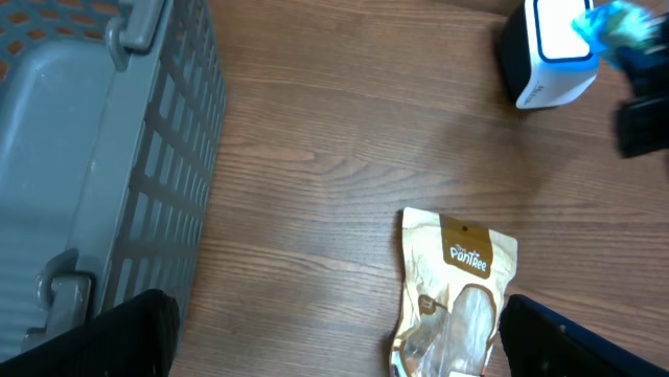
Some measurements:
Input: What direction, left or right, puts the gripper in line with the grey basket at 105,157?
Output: Left.
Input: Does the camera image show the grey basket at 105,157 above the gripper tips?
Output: Yes.
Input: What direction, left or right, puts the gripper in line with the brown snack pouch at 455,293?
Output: Right.
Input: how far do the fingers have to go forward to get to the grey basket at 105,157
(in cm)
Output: 7.1 centimeters.
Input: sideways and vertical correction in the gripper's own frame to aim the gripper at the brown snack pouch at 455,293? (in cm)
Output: Right: 12.7 centimeters, down: 18.6 centimeters.
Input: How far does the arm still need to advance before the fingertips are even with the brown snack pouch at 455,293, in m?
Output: 0.204 meters.
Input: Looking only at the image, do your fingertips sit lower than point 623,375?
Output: No.
